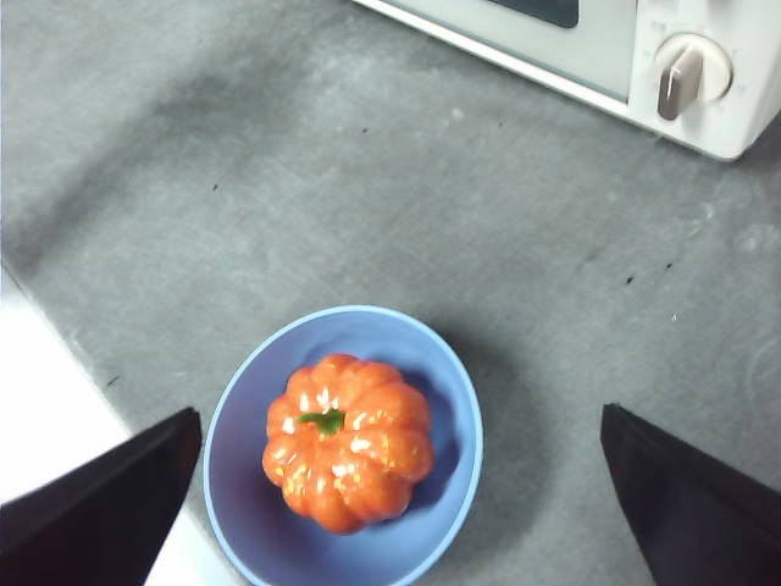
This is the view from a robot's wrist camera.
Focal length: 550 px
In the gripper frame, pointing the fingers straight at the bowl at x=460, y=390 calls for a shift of 1.1in right and 2.7in down.
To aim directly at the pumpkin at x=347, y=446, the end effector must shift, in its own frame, down.
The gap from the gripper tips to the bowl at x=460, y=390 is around 5.8in.
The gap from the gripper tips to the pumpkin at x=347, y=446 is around 5.2in.
